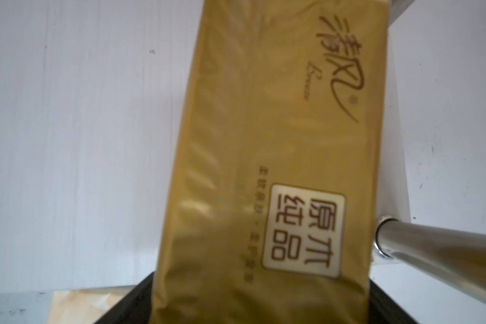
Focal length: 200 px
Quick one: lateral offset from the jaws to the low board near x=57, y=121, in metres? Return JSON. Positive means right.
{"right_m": -0.138}
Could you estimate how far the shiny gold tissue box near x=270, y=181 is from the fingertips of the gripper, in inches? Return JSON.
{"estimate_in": 2.3}
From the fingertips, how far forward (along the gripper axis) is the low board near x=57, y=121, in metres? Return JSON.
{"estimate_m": 0.076}
